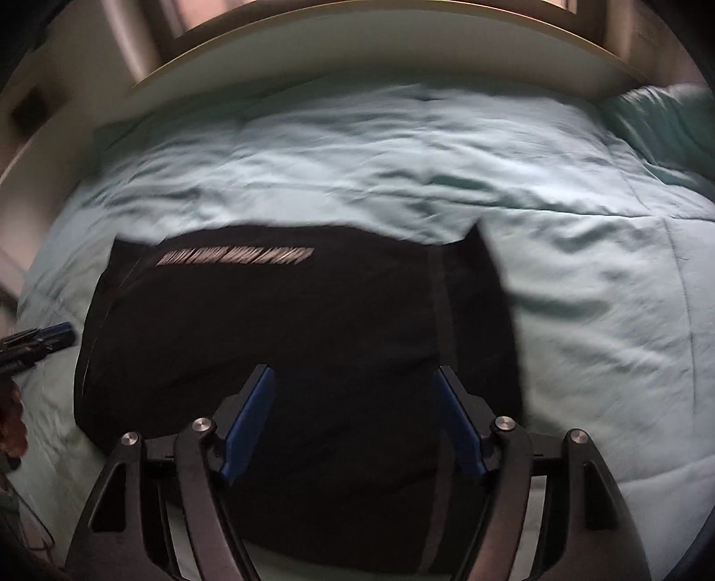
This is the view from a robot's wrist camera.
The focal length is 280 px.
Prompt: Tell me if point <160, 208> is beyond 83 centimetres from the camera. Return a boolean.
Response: false

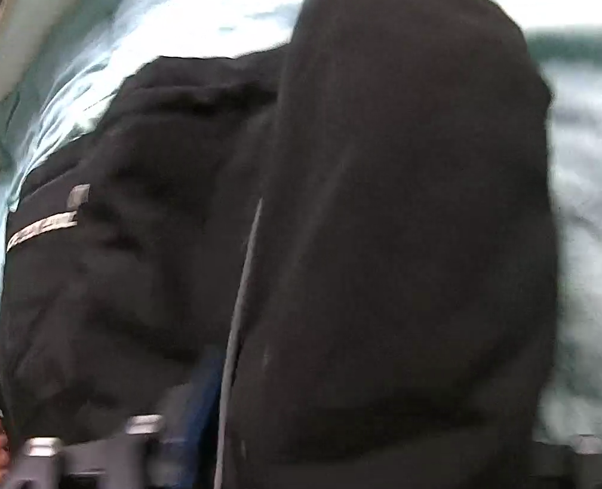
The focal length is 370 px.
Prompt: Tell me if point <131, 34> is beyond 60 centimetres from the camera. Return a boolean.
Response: false

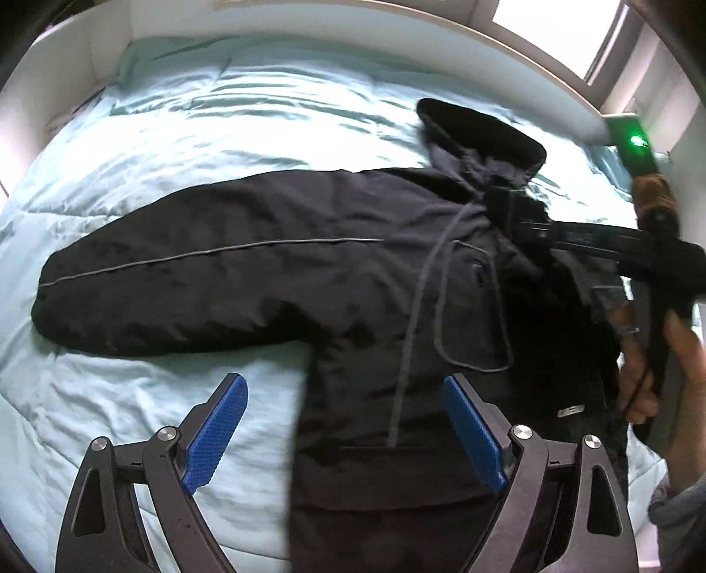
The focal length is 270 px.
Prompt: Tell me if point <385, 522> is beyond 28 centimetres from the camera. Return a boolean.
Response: false

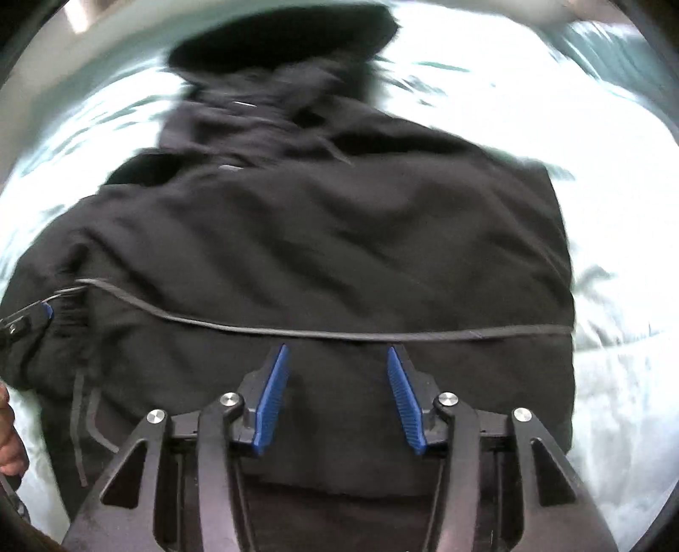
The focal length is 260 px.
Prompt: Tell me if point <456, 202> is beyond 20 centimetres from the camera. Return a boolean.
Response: false

